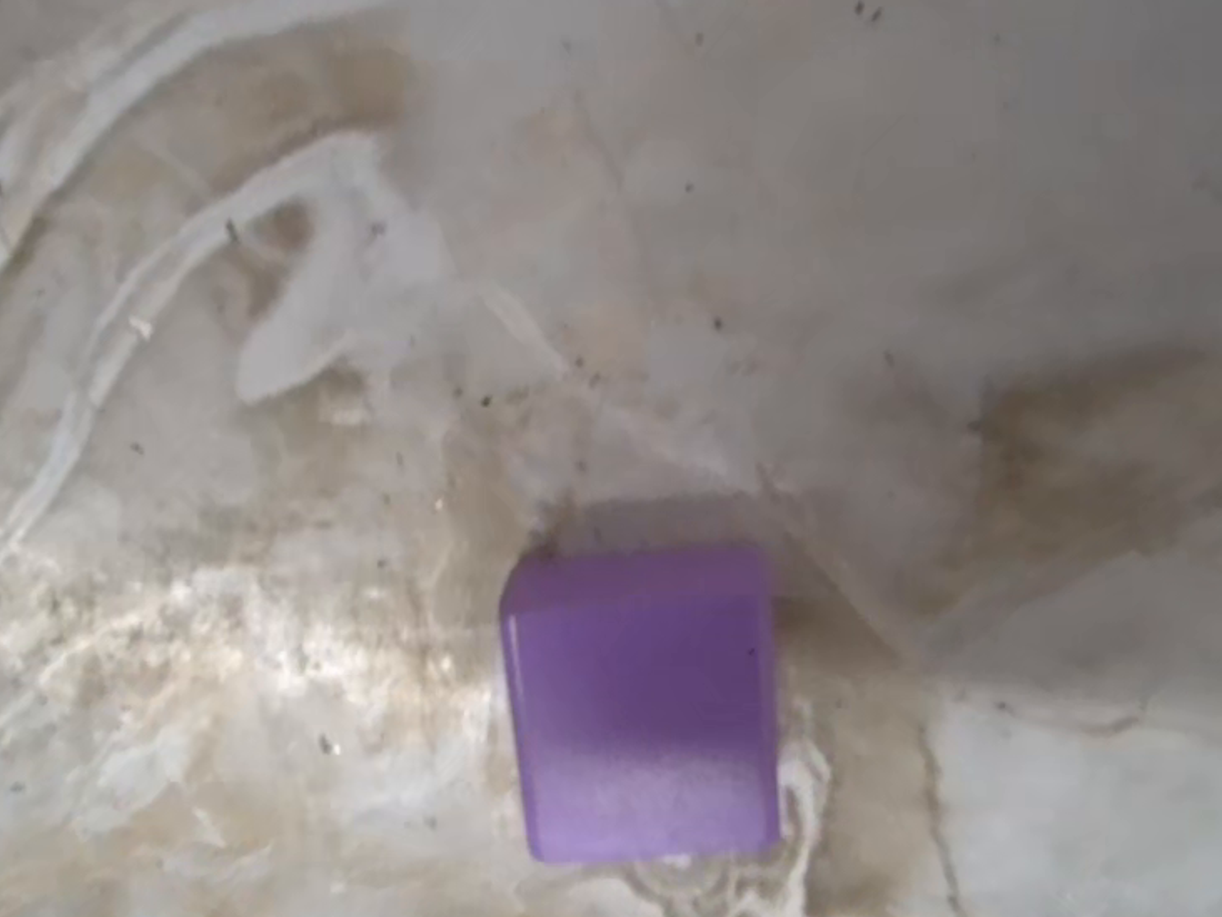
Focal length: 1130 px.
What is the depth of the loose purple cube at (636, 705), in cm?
12.4
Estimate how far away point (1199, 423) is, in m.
0.127
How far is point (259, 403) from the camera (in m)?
0.128
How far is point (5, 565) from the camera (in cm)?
13.6
